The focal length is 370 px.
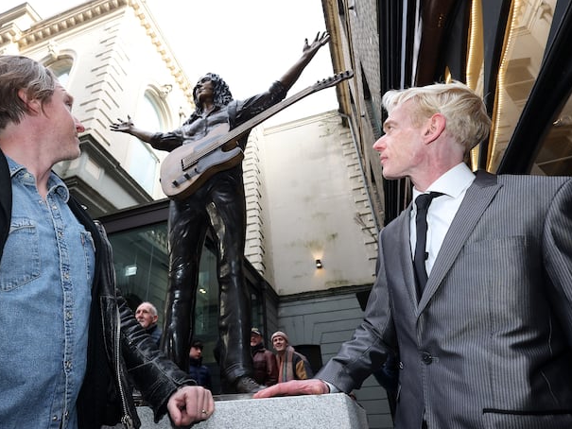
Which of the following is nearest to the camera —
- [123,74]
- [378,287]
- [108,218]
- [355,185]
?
[378,287]

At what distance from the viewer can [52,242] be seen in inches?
45.3

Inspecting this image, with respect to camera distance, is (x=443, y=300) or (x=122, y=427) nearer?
(x=443, y=300)

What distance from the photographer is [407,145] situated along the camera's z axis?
71.2 inches

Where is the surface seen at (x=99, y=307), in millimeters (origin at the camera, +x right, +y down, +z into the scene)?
(-689, 344, 1309)

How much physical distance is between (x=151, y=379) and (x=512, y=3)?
3240mm

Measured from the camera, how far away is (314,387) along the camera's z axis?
1.44 metres

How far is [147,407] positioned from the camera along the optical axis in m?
1.64

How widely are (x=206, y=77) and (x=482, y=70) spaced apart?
7.93ft

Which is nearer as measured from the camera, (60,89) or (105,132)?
(60,89)

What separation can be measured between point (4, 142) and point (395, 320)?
165 cm

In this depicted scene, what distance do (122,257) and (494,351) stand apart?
8.91 m

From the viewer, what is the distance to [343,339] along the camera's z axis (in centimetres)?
1235

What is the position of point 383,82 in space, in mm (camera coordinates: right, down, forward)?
(1556, -2140, 6264)

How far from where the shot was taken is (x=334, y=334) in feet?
41.3

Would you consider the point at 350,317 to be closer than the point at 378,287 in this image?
No

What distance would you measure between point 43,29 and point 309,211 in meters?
12.4

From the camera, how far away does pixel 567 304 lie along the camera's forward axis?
3.79 ft

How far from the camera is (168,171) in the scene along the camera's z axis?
9.00 feet

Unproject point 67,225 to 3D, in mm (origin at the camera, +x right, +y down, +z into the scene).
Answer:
(-795, 40, 1283)

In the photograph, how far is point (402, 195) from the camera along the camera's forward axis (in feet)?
25.4

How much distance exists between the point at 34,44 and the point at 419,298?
1727 centimetres

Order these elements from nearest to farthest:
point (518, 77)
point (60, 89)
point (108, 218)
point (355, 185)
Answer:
1. point (60, 89)
2. point (518, 77)
3. point (108, 218)
4. point (355, 185)
